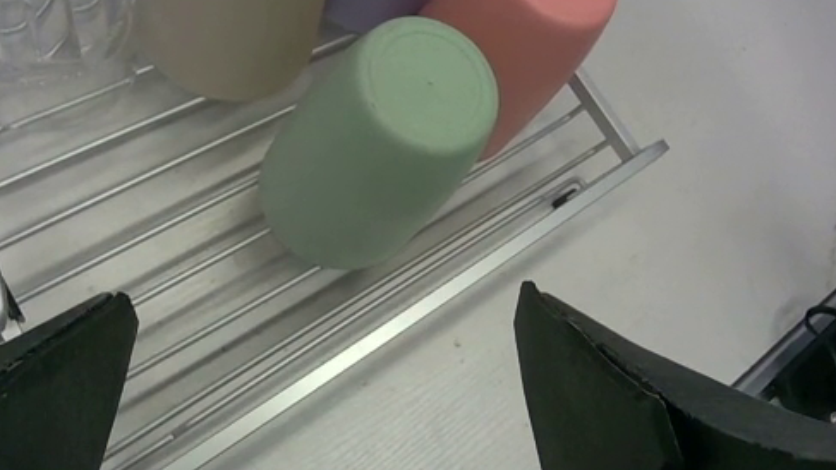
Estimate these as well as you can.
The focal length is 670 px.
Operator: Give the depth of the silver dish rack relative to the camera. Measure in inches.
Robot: The depth is 13 inches.
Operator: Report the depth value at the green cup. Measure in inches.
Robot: 9 inches, roughly.
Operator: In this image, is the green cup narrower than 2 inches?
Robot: Nope
